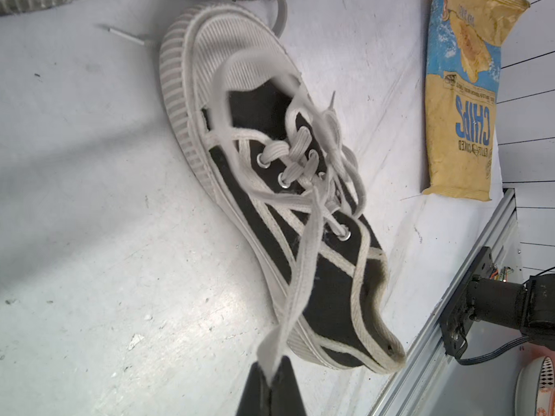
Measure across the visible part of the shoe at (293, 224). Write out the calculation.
Real size: about 22.2 cm
Edge pixels: (212, 3), (346, 368)
Apparent size = sqrt((346 - 212)^2 + (368 - 3)^2) = 389 px
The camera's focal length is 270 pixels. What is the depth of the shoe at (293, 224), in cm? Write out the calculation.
Distance from the camera = focal length * real size / apparent size = 270 * 22.2 / 389 = 15.4 cm
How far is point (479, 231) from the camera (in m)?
0.47
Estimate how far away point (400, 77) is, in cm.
31.0
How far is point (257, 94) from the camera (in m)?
0.15
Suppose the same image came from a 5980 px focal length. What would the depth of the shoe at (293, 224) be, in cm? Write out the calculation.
Distance from the camera = focal length * real size / apparent size = 5980 * 22.2 / 389 = 341.3 cm
